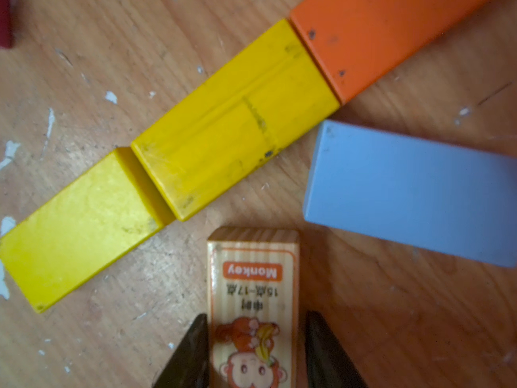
Would the light blue block at (427, 194) be cut away before the middle if you cropped the photo bit by bit from its left side?
no

Which side of the frame, left or right, would you cut away to lose the light blue block at (427, 194) while keeping the yellow block at (268, 97)?
right

